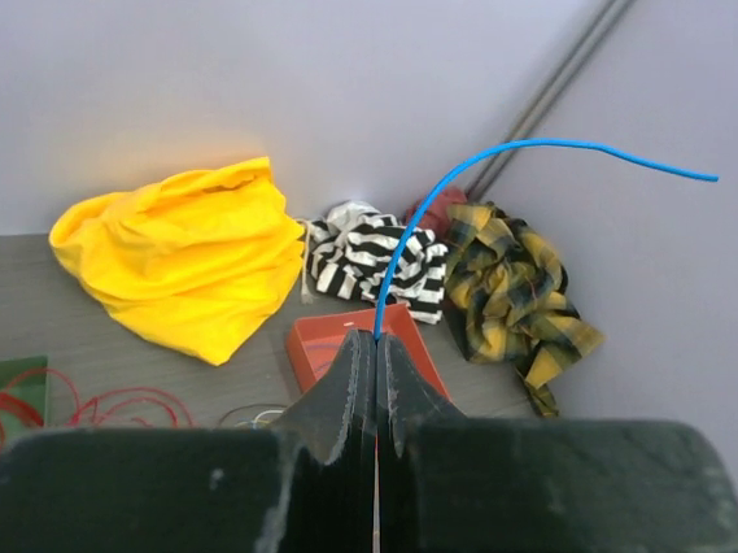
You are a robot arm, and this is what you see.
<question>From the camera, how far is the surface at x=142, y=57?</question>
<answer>54 centimeters</answer>
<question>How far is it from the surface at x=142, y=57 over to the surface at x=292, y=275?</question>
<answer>35 centimeters</answer>
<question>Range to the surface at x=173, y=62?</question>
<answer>56 centimeters</answer>
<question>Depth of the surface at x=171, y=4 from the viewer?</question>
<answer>51 centimeters</answer>
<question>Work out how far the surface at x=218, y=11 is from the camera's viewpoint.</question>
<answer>53 centimeters</answer>
